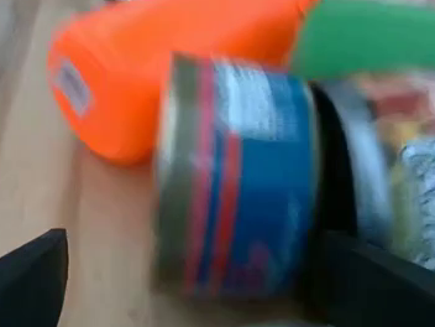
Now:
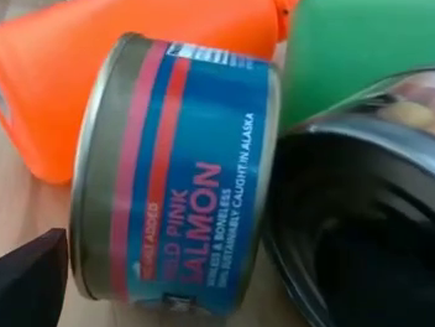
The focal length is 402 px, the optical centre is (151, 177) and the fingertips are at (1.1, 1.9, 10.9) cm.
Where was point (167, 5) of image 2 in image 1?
[206, 5]
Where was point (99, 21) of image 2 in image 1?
[153, 20]
